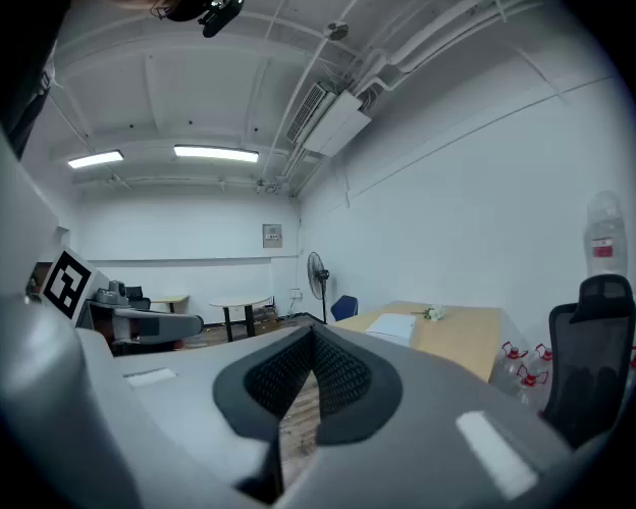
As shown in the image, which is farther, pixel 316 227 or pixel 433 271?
pixel 316 227

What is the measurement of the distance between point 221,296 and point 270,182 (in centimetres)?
256.8

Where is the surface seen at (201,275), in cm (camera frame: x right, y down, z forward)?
(-230.9, 43.5, 262.2)

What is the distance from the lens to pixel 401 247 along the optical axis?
1456mm

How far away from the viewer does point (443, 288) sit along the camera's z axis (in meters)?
1.08

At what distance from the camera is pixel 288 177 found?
9.582 feet

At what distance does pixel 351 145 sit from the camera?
201.1 centimetres

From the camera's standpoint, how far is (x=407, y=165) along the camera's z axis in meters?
1.31

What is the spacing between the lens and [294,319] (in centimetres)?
317.6

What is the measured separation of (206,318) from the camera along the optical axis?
2591 mm

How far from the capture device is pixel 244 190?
3.06 meters

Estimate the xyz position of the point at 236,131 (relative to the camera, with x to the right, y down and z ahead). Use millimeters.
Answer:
(-1218, -1870, 1798)

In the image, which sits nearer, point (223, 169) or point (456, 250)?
point (456, 250)

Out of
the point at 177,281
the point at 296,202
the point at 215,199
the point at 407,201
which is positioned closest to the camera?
the point at 407,201

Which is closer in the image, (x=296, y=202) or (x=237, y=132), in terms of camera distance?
(x=237, y=132)

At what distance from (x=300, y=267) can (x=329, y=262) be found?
1.17 metres

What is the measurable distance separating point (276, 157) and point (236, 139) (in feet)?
2.54

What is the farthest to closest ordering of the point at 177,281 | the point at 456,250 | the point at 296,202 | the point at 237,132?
the point at 296,202
the point at 177,281
the point at 237,132
the point at 456,250

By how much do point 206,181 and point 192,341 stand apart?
297.0cm

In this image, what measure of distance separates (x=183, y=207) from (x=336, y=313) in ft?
11.21

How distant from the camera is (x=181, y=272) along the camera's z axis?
2.44 metres

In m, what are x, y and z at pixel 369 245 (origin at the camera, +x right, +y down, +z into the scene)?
(0.624, -0.110, 1.829)

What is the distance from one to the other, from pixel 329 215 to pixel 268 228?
4.882 ft
